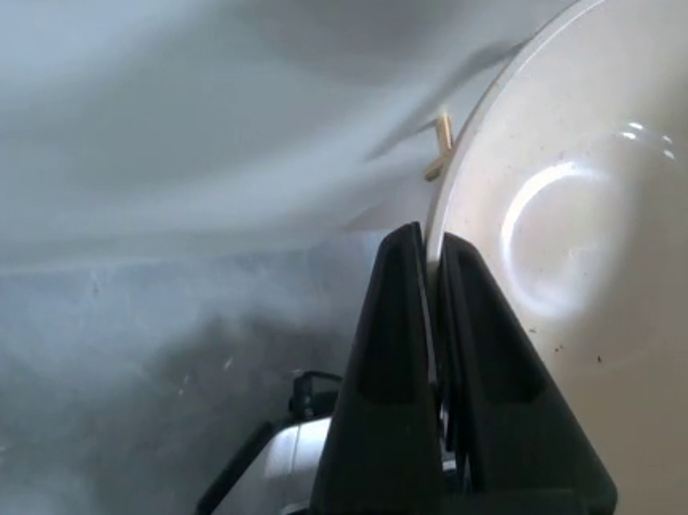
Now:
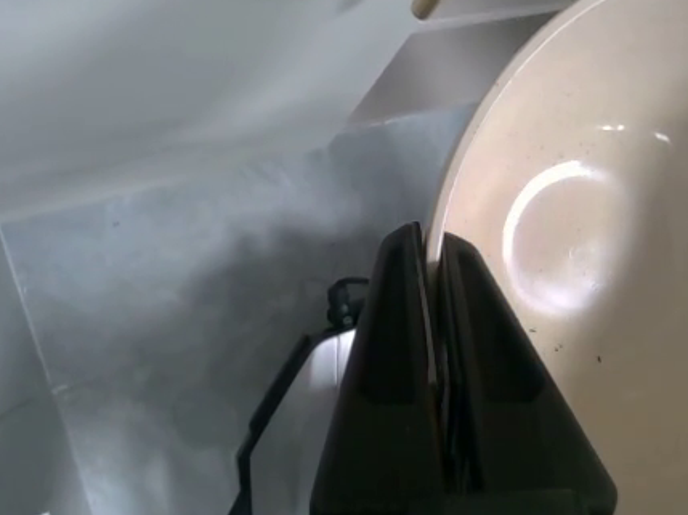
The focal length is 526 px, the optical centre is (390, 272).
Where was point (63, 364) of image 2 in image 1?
[7, 425]
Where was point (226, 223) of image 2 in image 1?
[201, 305]
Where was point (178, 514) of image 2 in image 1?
out of view
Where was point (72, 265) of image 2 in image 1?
[43, 325]
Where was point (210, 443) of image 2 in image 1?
out of view
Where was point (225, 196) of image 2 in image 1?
[205, 279]
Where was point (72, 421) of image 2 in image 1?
[2, 487]
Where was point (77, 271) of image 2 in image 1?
[46, 332]
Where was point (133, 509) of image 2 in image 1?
out of view
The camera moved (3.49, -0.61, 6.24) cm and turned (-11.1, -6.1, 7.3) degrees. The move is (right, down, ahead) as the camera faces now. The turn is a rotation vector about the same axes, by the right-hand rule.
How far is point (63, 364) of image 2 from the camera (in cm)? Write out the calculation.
Same point in image 1: (7, 425)
Lens distortion: small
Corrected for the turn = (7, 425) rotated by (11.1, 6.1, -7.3) degrees = (114, 352)
Parallax in x = 114 − 63 = 51 px
Pixels from centre = 114 − 390 = -276 px
Depth = (focal length × move right − pixels from centre × move ahead) ÷ parallax = (526 × 3.49 − (-276) × 6.24) ÷ 51 = (1835.74 − (-1722.24)) ÷ 51 = 3557.98 ÷ 51 = 69.8 cm
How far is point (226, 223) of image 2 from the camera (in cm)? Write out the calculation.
Same point in image 1: (201, 305)
Lens distortion: small
Corrected for the turn = (201, 305) rotated by (11.1, 6.1, -7.3) degrees = (261, 223)
Parallax in x = 261 − 226 = 35 px
Pixels from centre = 261 − 390 = -129 px
Depth = (focal length × move right − pixels from centre × move ahead) ÷ parallax = (526 × 3.49 − (-129) × 6.24) ÷ 35 = (1835.74 − (-804.96)) ÷ 35 = 2640.7 ÷ 35 = 75.4 cm
